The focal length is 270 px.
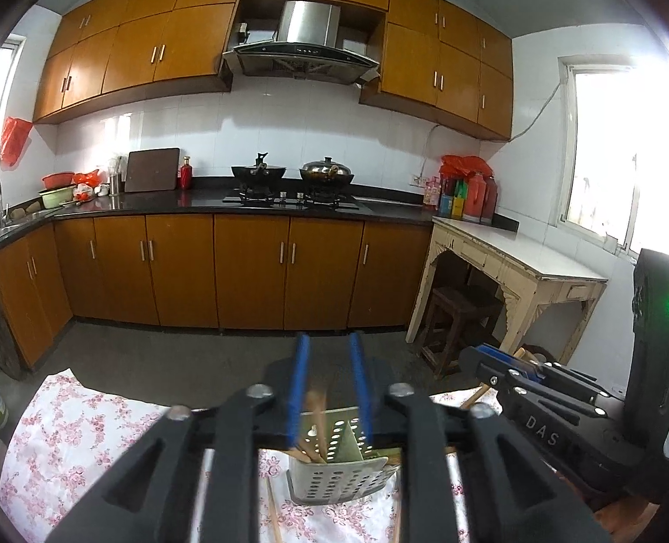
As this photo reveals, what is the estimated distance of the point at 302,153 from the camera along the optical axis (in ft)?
5.43

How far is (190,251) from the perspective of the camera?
1204mm

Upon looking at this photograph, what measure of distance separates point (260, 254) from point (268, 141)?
0.82 m

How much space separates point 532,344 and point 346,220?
1.47 meters

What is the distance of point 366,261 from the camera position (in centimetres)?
144.1

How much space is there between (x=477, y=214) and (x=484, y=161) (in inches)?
21.41

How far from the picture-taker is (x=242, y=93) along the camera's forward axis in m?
1.40

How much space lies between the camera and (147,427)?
27.8cm

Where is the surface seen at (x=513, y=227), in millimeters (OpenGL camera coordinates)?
(1292, 320, -1600)

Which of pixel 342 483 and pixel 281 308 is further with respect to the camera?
pixel 281 308

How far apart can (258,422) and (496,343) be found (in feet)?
6.45

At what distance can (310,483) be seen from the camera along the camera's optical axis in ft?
0.67

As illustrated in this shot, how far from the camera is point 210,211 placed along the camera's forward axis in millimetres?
1152

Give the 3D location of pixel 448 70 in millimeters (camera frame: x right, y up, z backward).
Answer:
(746, 1301, -1246)

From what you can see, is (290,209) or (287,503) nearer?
(287,503)

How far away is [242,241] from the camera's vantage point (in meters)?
1.25

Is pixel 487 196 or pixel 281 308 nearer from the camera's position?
pixel 281 308

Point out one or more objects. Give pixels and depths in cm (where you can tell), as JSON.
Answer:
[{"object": "perforated metal utensil holder", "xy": [338, 482], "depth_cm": 20.8}, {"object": "pale side table", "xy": [526, 269], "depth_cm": 74.8}, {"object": "stool", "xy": [456, 321], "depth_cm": 117.7}, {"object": "blurred wooden chopstick", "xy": [316, 407]}, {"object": "floral tablecloth", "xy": [78, 430]}]
